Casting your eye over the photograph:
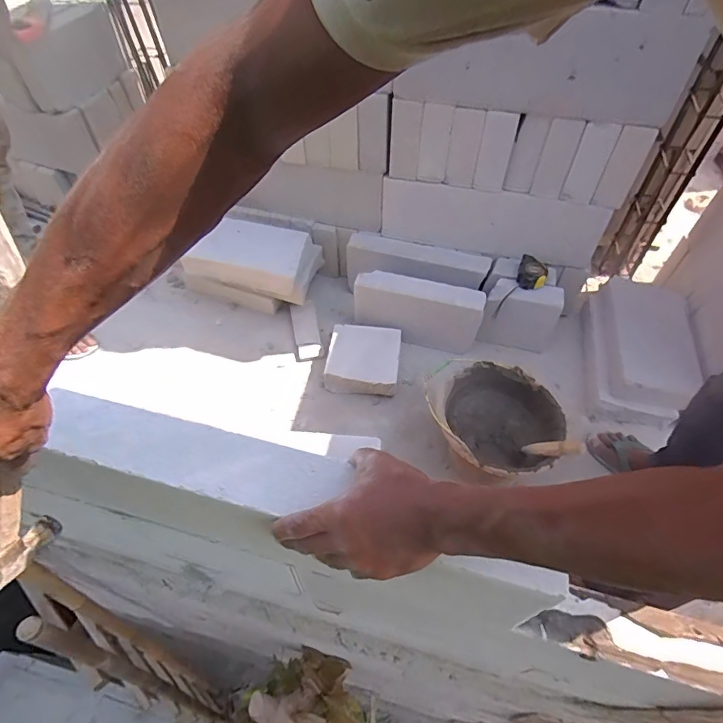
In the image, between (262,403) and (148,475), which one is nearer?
(148,475)

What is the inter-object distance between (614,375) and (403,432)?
57.0 centimetres

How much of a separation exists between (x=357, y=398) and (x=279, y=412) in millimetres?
222

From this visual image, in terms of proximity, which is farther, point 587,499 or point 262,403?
point 262,403

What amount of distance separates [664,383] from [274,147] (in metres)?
1.19

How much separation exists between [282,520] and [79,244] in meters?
0.28

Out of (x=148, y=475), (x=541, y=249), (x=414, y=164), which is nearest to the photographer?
(x=148, y=475)

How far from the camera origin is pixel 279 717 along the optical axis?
1334 millimetres

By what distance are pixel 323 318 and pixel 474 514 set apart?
114.8 centimetres

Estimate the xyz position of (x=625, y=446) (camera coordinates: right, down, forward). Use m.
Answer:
(0.642, 0.208, 1.127)

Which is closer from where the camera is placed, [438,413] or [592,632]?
[592,632]

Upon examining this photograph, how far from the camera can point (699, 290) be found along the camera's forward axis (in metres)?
1.21

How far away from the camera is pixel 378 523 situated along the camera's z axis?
1.294 ft

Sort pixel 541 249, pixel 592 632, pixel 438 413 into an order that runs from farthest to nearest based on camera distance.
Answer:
pixel 541 249
pixel 438 413
pixel 592 632

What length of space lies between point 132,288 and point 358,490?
24.7 centimetres

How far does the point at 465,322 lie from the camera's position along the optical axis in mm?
1313

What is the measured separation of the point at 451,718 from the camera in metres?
2.23

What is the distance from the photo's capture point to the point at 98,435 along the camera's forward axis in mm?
493

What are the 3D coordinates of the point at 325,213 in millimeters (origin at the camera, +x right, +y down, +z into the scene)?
(-107, -444, 1390)

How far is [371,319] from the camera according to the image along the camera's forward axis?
130.7 centimetres

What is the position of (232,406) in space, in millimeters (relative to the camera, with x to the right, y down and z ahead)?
(-362, 126, 1293)

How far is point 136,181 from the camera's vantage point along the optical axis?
0.28 m

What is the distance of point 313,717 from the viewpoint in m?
1.31
